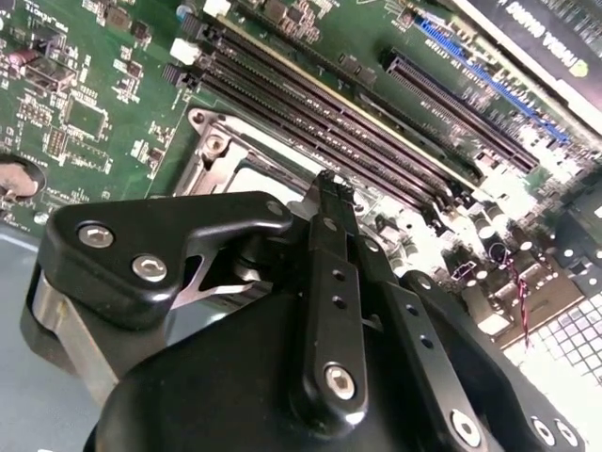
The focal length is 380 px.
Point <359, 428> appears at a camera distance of 6 centimetres.
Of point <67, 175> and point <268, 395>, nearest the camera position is point <268, 395>.
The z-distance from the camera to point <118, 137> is 18 centimetres.
